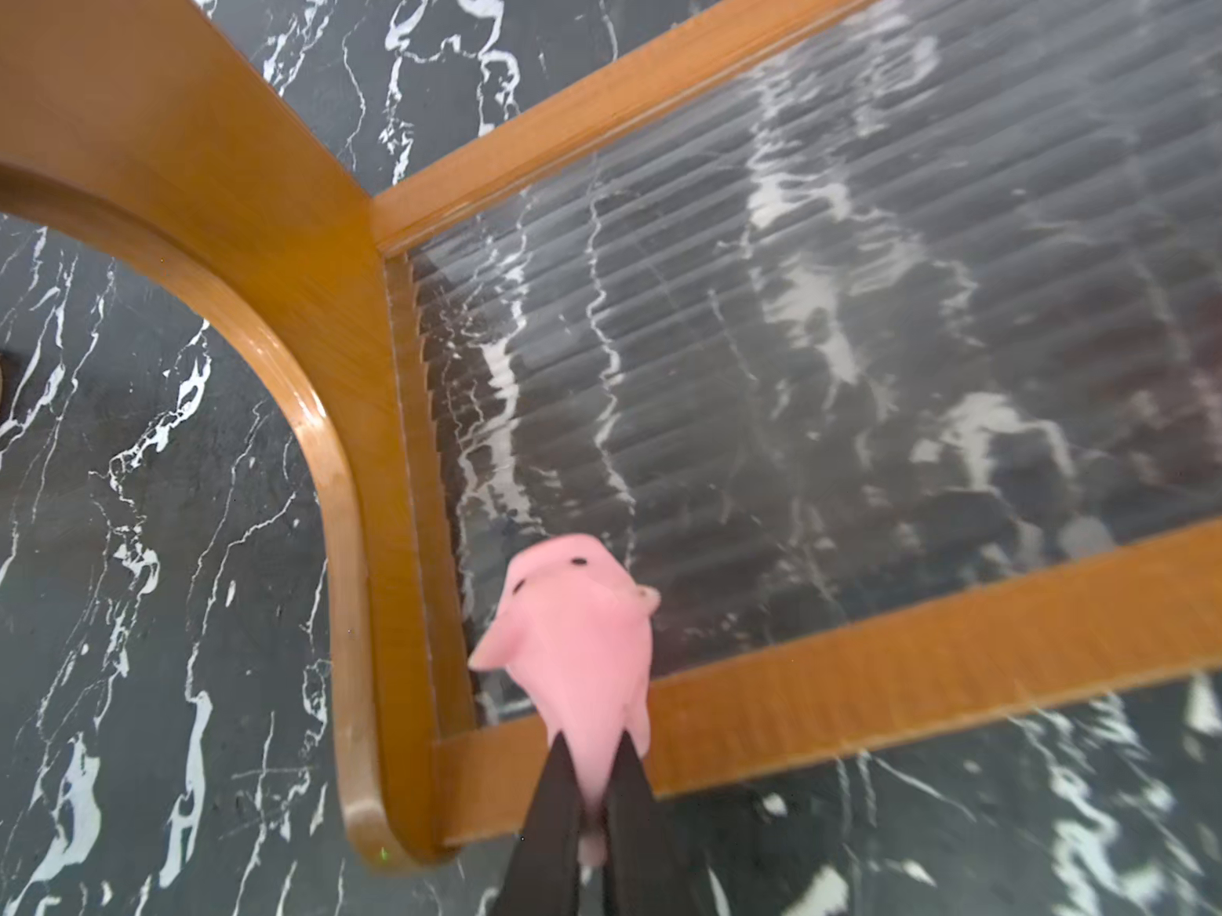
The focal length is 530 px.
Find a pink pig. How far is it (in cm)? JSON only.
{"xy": [572, 677], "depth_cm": 8.5}
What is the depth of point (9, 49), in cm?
9.3
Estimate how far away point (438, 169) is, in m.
0.193
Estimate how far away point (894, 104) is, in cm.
15.1
